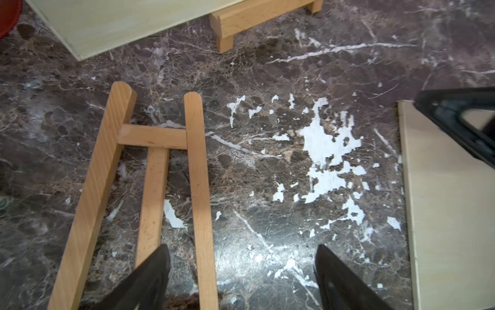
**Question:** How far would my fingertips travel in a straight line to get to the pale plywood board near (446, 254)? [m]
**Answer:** roughly 0.361 metres

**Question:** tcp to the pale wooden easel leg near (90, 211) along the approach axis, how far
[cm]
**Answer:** roughly 5.7 centimetres

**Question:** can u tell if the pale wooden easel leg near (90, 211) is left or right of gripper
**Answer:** left

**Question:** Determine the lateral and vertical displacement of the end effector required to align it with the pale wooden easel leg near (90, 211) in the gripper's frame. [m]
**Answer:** left 0.138 metres, down 0.026 metres

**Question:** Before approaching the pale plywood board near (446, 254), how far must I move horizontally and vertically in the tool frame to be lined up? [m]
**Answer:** right 0.308 metres, down 0.155 metres

